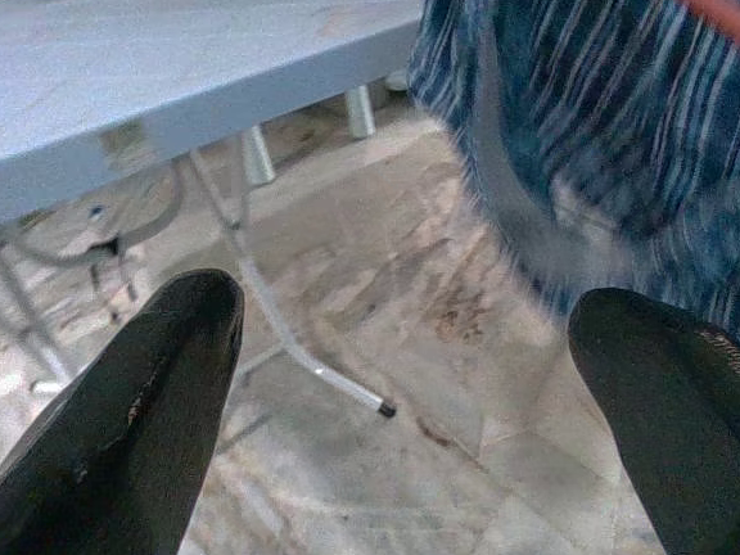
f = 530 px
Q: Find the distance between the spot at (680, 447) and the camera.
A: ~7.1 cm
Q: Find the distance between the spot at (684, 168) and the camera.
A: ~21.3 cm
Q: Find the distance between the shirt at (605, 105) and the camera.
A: ~22.9 cm
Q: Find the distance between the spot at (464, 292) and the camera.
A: ~124.0 cm
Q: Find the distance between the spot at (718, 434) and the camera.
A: ~6.4 cm
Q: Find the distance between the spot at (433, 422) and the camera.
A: ~99.2 cm
